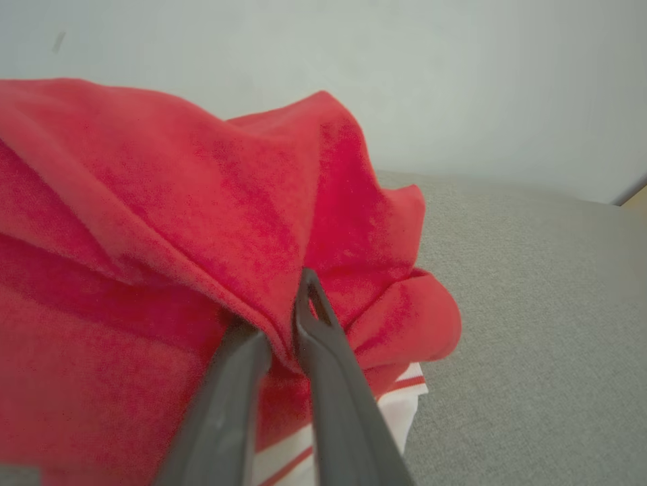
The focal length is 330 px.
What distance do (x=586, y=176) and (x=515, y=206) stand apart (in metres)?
0.433

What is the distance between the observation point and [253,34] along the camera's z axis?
12.99 inches

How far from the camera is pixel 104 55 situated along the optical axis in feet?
0.990

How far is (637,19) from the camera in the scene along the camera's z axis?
423 mm

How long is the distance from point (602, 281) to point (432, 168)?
300 mm

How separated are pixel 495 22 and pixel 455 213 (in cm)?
25.9

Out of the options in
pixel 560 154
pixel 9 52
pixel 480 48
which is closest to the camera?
pixel 9 52

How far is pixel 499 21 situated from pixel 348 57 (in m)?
0.175

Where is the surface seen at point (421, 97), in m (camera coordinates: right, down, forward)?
(0.123, -0.183, 0.436)

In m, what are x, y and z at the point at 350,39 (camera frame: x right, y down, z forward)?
(0.027, -0.214, 0.361)

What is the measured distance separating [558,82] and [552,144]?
0.113m

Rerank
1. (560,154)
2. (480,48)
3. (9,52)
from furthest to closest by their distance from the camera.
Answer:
1. (560,154)
2. (480,48)
3. (9,52)

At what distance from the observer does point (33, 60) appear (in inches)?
11.16

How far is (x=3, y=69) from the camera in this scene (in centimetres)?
27.9

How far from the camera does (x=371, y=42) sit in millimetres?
369

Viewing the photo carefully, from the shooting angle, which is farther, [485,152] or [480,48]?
[485,152]

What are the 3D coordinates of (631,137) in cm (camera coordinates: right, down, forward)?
(52.2, -17.9, 58.3)

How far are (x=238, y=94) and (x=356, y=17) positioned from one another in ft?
0.471

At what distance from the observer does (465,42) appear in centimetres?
39.7

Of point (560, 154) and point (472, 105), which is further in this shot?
point (560, 154)

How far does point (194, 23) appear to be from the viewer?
0.308m

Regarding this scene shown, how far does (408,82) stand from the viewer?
0.415 m

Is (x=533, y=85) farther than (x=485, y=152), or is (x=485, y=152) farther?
(x=485, y=152)
